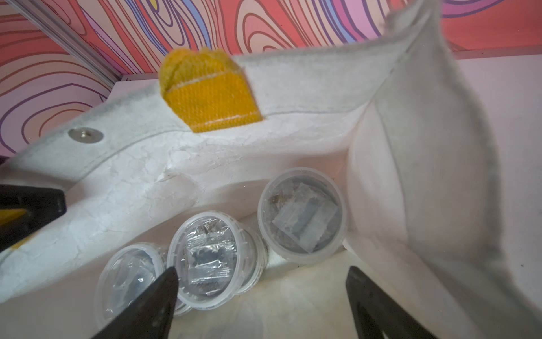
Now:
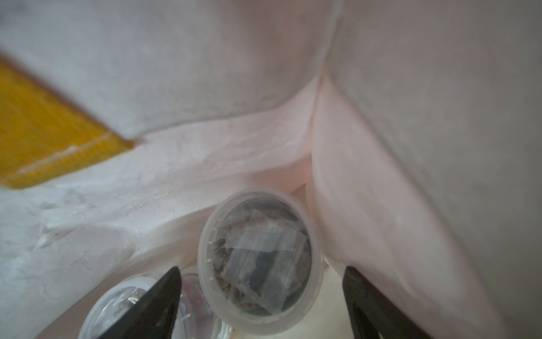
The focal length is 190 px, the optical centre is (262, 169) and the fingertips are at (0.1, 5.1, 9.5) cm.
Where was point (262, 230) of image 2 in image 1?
[305, 197]
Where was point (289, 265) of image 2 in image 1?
[322, 223]
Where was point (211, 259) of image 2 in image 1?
[265, 211]
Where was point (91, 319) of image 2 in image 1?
[182, 230]
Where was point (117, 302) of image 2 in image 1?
[207, 221]
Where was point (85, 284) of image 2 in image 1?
[166, 214]
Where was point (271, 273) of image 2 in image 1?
[308, 227]
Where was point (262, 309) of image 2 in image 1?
[299, 248]
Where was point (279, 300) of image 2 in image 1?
[312, 244]
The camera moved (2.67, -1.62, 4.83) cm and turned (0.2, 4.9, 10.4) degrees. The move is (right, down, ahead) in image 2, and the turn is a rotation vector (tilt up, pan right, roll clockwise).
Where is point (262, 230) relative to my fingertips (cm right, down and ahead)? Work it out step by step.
Same point in image 1: (305, 197)
Lens distortion: small
With the camera's turn undone = (305, 197) rotated by (-0.2, -4.9, -10.4) degrees = (293, 191)
Disparity in y = 191 − 230 = -39 px
Pixels from centre = 191 − 169 = 22 px
Depth = (focal length × move down − pixels from centre × move ahead) ÷ disparity = (190 × (-1.62) − 22 × 4.83) ÷ (-39) = (-307.8 − 106.26) ÷ (-39) = -414.06 ÷ (-39) = 10.6 cm
Right of the camera ≈ 0.0 cm
Down from the camera ≈ 3.2 cm
Offset = (right, down, depth) − fingertips = (0.0, 3.2, 10.6) − (0.1, 5.1, 9.5) = (-0.1, -1.9, 1.1) cm
Between the fingers? no
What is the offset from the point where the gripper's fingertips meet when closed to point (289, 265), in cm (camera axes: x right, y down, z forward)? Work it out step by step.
Same point in image 1: (322, 223)
Lens distortion: small
With the camera's turn undone = (322, 223) rotated by (-0.2, -4.9, -10.4) degrees = (313, 212)
Disparity in y = 212 − 265 = -53 px
Pixels from centre = 212 − 169 = 43 px
Depth = (focal length × move down − pixels from centre × move ahead) ÷ disparity = (190 × (-1.62) − 43 × 4.83) ÷ (-53) = (-307.8 − 207.69) ÷ (-53) = -515.49 ÷ (-53) = 9.7 cm
Right of the camera ≈ 1.4 cm
Down from the camera ≈ 4.6 cm
Offset = (right, down, depth) − fingertips = (1.4, 4.6, 9.7) − (0.1, 5.1, 9.5) = (1.3, -0.5, 0.2) cm
Between the fingers? yes
